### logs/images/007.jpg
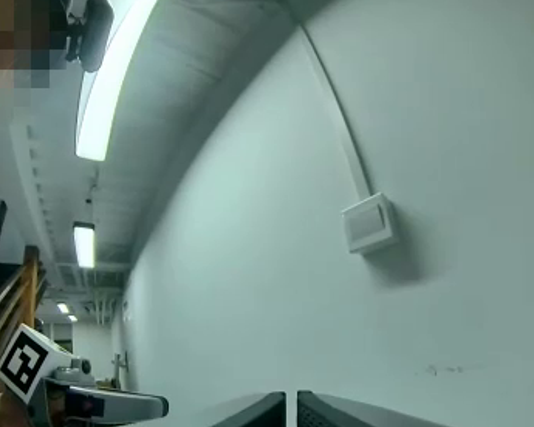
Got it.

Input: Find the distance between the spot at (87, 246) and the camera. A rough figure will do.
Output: around 218 centimetres
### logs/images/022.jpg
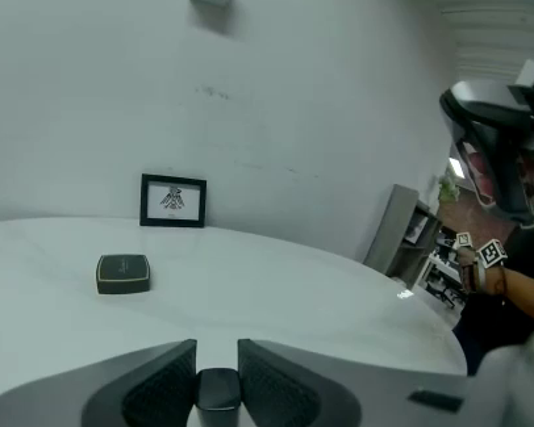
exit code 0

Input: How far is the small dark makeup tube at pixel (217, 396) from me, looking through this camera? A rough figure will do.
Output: around 8 centimetres
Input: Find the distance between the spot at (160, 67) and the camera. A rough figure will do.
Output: around 35 centimetres
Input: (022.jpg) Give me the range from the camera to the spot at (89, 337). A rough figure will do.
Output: around 11 centimetres
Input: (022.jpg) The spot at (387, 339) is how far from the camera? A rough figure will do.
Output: around 25 centimetres
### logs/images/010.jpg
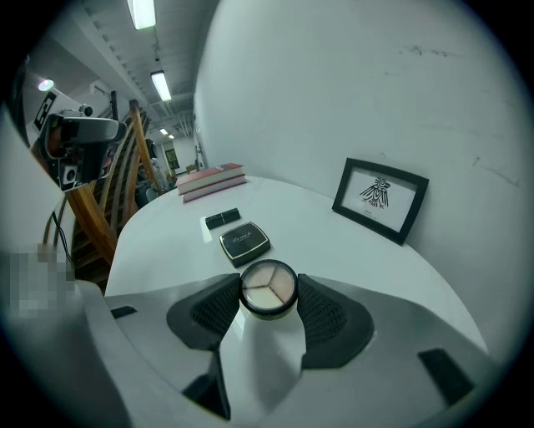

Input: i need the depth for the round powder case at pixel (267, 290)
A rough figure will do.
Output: around 10 centimetres
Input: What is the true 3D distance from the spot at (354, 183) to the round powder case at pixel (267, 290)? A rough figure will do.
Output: around 24 centimetres
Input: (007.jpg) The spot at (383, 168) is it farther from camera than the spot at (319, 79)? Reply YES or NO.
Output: NO
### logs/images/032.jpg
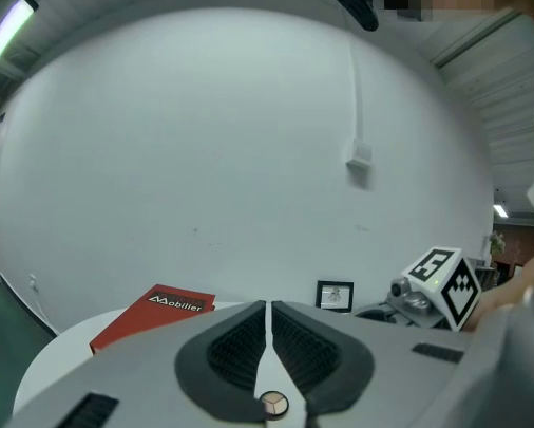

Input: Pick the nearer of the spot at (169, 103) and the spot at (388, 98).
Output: the spot at (169, 103)
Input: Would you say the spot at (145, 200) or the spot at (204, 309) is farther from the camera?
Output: the spot at (145, 200)
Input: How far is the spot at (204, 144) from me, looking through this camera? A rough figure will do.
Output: around 50 centimetres
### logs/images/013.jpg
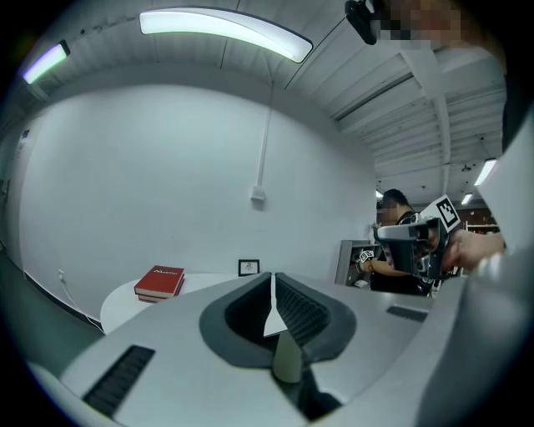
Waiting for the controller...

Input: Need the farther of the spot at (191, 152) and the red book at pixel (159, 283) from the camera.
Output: the spot at (191, 152)
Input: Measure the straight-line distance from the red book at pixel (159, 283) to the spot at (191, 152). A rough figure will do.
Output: around 79 centimetres
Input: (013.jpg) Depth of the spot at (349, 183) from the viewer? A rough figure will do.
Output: around 138 centimetres
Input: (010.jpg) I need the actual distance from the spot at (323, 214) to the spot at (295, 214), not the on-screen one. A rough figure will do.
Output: around 6 centimetres
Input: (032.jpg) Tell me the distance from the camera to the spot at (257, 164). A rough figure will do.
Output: around 51 centimetres
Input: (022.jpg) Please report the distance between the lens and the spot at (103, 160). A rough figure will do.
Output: around 33 centimetres
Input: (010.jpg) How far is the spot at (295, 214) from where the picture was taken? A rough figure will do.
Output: around 26 centimetres
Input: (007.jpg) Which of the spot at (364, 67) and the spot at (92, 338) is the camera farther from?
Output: the spot at (92, 338)
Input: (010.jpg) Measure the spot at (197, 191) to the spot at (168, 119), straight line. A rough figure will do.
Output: around 453 centimetres
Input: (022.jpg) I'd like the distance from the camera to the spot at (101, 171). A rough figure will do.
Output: around 33 centimetres
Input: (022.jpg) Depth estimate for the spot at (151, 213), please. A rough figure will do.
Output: around 38 centimetres
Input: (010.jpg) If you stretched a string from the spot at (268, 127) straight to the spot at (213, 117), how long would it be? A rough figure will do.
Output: around 105 centimetres
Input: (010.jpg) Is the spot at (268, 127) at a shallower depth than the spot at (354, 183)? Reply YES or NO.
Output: NO
